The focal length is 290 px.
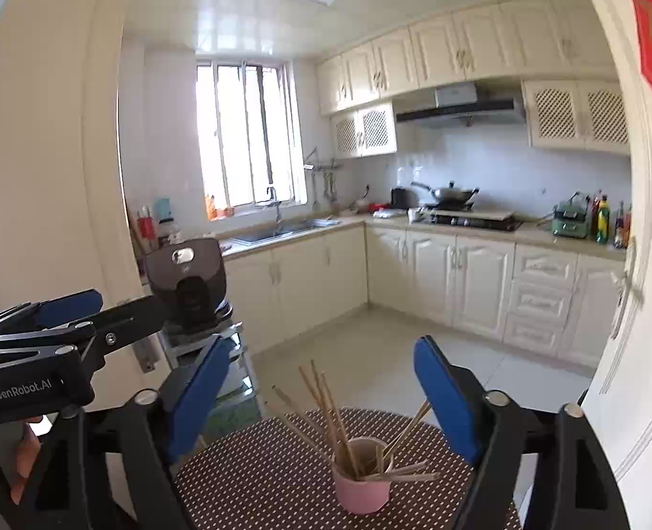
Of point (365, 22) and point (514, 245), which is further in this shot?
point (365, 22)

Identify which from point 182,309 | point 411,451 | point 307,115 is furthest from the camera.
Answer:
point 307,115

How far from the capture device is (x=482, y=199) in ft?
6.436

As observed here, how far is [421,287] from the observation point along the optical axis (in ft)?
6.654

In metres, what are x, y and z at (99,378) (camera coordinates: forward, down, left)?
(0.359, 0.194, 0.381)

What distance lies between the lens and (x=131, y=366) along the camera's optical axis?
0.407 m

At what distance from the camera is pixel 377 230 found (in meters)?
2.216

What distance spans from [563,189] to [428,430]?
1.909 m

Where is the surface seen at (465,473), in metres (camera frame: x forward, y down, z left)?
(0.342, 0.332, -0.223)

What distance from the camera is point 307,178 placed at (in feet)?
8.408

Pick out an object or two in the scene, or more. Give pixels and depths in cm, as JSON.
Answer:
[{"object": "chopsticks", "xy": [327, 414], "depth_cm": 32.8}]

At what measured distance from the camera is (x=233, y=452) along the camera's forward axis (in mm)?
435

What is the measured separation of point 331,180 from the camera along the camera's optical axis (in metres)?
2.727

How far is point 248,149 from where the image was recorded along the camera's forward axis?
2.240 m

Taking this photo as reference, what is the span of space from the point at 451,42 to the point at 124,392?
2.280 meters

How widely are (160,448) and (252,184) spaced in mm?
2438

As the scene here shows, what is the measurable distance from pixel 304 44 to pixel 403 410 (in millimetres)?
2717

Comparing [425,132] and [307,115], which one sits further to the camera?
[307,115]
